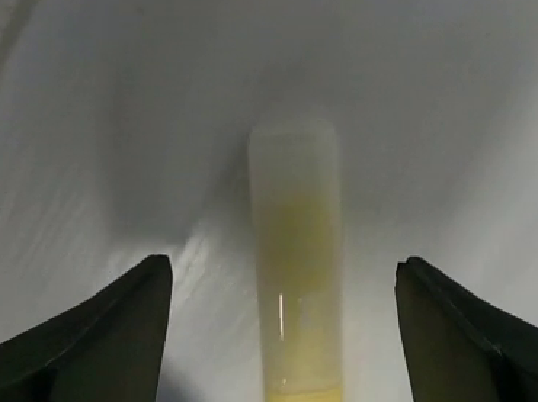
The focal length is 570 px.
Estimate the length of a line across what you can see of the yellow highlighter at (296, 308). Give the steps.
Actual size ≈ 2.5 cm
Endpoints: (258, 310), (341, 306)
Size in the image = √((341 − 258)² + (310 − 306)²) = 83 px
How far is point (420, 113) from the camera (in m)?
0.153
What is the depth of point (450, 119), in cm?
15.5
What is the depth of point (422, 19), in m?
0.144
